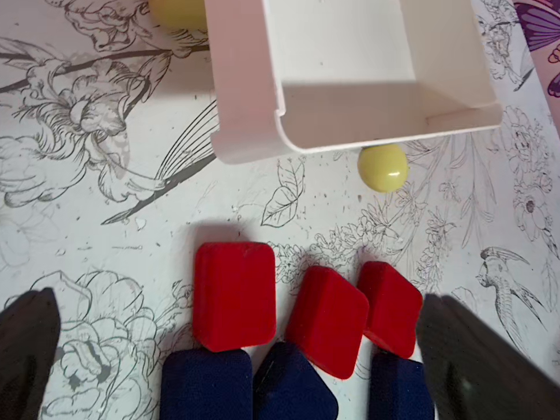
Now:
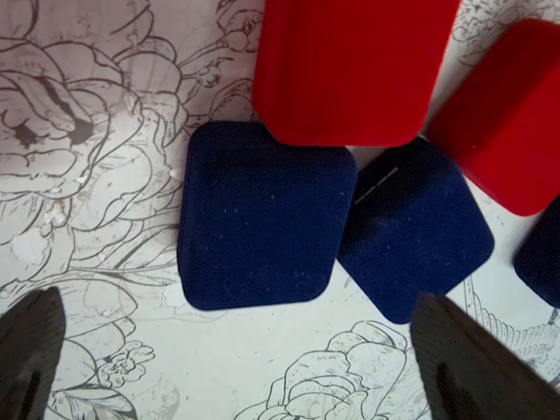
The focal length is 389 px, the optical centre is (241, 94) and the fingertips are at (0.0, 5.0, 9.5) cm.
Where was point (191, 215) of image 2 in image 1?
out of view
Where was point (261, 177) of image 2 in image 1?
[202, 380]
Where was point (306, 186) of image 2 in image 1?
[227, 378]
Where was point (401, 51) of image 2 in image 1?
[256, 292]
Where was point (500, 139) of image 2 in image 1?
[314, 332]
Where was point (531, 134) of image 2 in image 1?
[328, 325]
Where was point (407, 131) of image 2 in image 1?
[269, 336]
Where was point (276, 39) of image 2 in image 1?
[201, 298]
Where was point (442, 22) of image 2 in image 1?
[269, 277]
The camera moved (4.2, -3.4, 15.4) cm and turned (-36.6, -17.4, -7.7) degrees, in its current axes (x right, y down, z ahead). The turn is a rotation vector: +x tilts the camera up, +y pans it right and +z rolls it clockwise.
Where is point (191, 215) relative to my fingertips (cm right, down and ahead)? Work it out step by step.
Match in image 1: out of view, so can't triangulate
Estimated depth: about 12.2 cm
Right of the camera: about -1.6 cm
Down from the camera: about 3.5 cm
Offset = (right, down, depth) - fingertips = (-1.6, 3.5, 12.2) - (0.0, 5.0, 9.5) = (-1.6, -1.5, 2.7) cm
Would the fingertips close on that exact spot? no
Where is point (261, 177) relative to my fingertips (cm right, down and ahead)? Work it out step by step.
Match in image 1: (202, 380)
Lens distortion: small, but non-square pixels can throw off triangulation
Estimated depth: about 11.8 cm
Right of the camera = (x - centre x) * depth / focal length = (261 - 241) * 11.8 / 389 = 0.6 cm
Down from the camera = (y - centre y) * depth / focal length = (177 - 94) * 11.8 / 389 = 2.5 cm
Offset = (right, down, depth) - fingertips = (0.6, 2.5, 11.8) - (0.0, 5.0, 9.5) = (0.6, -2.5, 2.3) cm
Would the fingertips close on that exact spot? no
